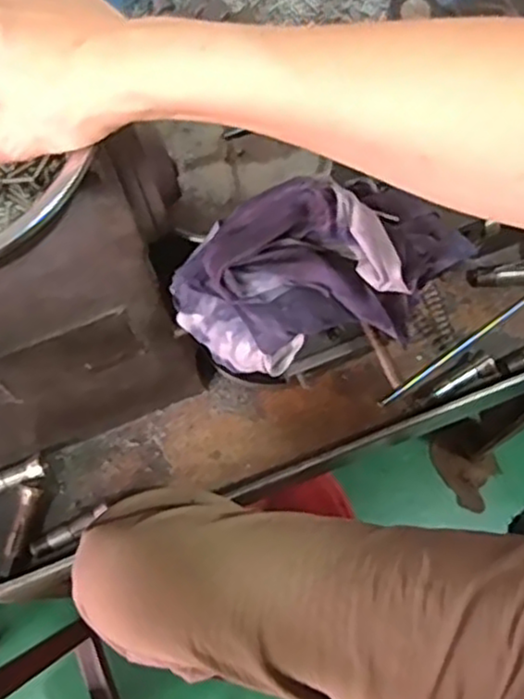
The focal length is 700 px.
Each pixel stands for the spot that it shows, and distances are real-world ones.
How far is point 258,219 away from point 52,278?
128 millimetres

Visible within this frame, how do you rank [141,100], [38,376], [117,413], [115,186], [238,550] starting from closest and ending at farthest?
1. [141,100]
2. [115,186]
3. [238,550]
4. [38,376]
5. [117,413]

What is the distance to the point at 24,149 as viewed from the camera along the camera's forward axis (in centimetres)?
31.5

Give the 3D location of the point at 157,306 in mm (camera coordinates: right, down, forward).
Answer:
(-71, -28, 489)

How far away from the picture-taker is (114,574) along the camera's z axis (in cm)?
47.5

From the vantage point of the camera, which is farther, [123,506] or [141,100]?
[123,506]

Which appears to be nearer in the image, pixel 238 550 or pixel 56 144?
pixel 56 144

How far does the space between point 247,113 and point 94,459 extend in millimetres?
420

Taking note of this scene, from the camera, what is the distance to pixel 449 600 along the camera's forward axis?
1.366 feet

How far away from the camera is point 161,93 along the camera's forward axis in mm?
281

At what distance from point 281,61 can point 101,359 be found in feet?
1.006

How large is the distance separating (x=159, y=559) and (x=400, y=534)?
0.535 feet

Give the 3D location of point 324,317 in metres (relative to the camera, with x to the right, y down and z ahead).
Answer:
(0.037, -0.018, 0.414)

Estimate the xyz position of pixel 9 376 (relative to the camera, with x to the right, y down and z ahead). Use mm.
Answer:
(-176, 20, 496)

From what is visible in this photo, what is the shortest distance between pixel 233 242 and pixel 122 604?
0.257m

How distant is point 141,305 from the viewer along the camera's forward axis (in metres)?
0.479

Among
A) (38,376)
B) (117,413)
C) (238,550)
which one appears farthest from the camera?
(117,413)

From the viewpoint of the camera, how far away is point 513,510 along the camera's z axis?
124.3 cm

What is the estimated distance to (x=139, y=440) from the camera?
2.065 feet

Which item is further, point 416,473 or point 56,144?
point 416,473

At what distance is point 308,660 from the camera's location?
0.434 meters

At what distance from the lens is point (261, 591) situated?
1.416 ft

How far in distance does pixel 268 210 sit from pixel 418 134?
158mm
